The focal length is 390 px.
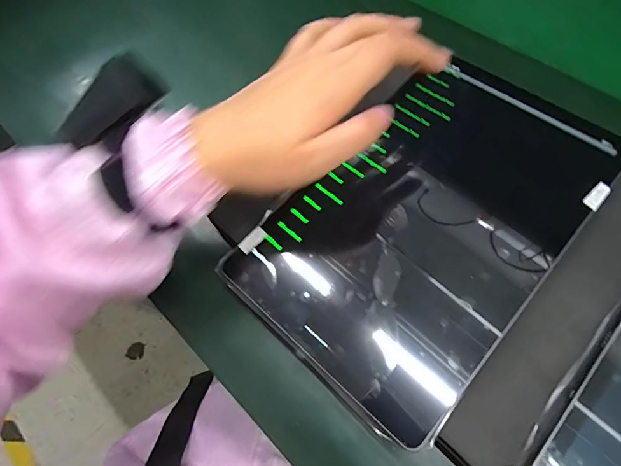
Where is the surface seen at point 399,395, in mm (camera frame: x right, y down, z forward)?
(51, 92, 218)

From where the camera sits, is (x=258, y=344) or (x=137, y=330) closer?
(x=258, y=344)

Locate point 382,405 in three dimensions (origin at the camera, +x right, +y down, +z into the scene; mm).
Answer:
(41, 97, 219)

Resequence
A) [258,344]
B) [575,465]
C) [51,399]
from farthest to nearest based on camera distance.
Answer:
[51,399], [258,344], [575,465]

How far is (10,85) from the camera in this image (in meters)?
0.488

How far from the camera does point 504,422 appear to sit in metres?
0.210

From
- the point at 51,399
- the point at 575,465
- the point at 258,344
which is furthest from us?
the point at 51,399

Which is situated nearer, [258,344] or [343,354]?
[343,354]

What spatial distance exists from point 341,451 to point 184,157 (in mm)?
199

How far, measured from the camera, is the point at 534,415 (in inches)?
8.19

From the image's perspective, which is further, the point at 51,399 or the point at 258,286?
the point at 51,399

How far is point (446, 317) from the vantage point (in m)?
0.231

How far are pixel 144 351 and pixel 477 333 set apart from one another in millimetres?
1020

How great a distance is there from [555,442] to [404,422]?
7.8 cm

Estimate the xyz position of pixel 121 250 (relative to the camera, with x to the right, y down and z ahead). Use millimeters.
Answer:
(-108, 10, 229)

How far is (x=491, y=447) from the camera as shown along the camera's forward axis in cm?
20.7

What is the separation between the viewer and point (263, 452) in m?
0.351

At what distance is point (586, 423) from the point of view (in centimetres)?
19.9

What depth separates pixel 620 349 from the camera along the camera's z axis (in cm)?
21.2

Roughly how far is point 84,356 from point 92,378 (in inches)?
2.33

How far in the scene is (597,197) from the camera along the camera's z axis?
246 mm

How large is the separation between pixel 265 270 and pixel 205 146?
0.300 feet

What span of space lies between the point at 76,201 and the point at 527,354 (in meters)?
0.273
